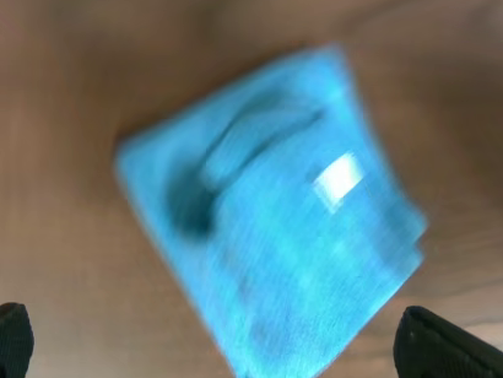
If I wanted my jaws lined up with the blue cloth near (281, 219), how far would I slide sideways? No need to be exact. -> right 5 centimeters
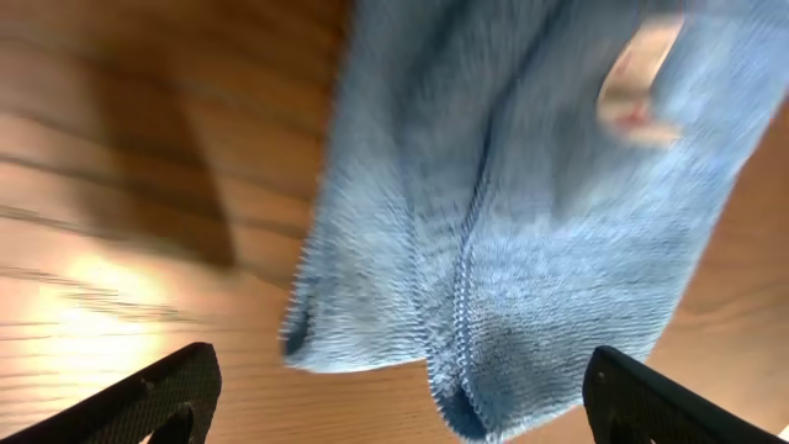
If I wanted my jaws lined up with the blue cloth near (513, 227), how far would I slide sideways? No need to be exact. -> right 4 centimeters
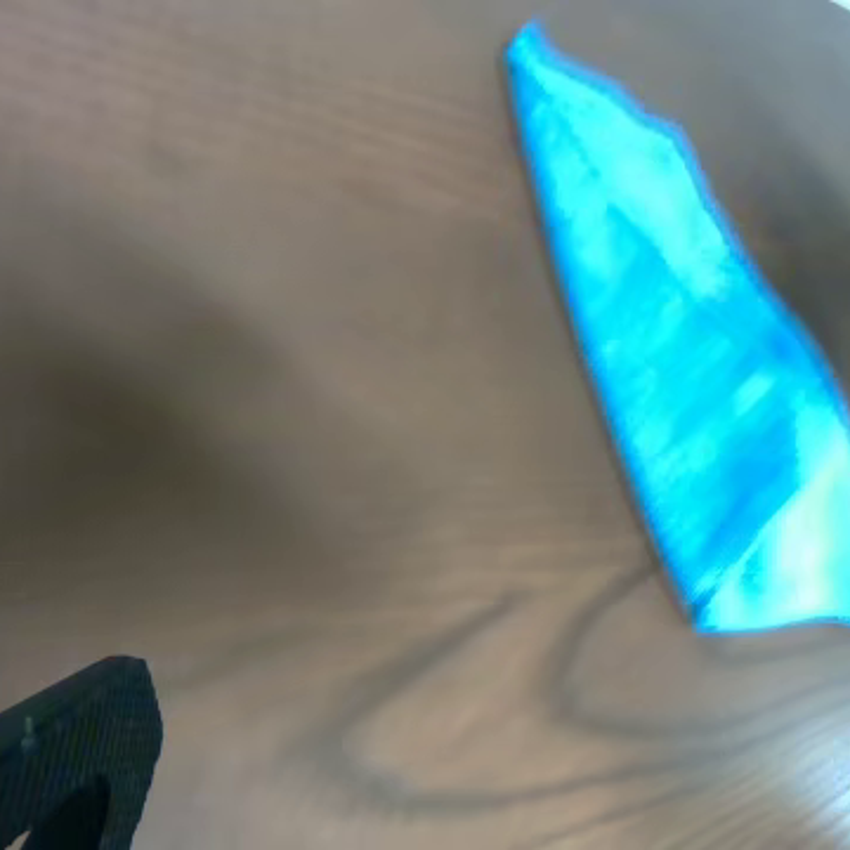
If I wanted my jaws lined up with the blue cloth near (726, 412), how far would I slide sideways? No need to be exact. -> right 11 centimeters
